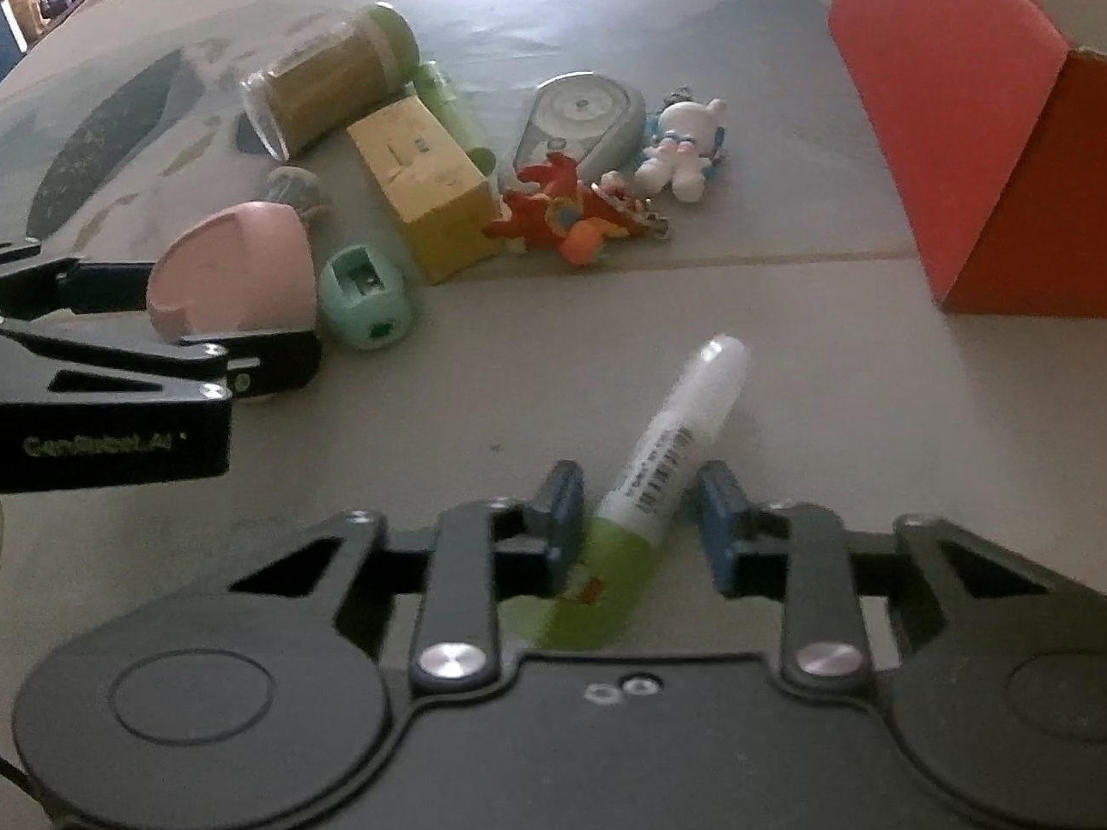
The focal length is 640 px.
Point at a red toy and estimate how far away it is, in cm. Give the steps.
Position in the image: (568, 215)
Endpoints: (511, 189), (650, 235)
Size in the image = √((650 - 511)² + (235 - 189)²) = 146 px
True size ≈ 5.0 cm
Distance from the camera = focal length × true size / size in the image = 640 × 5.0 / 146 = 21.9 cm
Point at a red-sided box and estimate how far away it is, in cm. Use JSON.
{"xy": [1078, 107], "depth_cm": 13.0}
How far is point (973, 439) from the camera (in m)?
0.179
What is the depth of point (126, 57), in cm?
34.1
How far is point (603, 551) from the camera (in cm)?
12.7
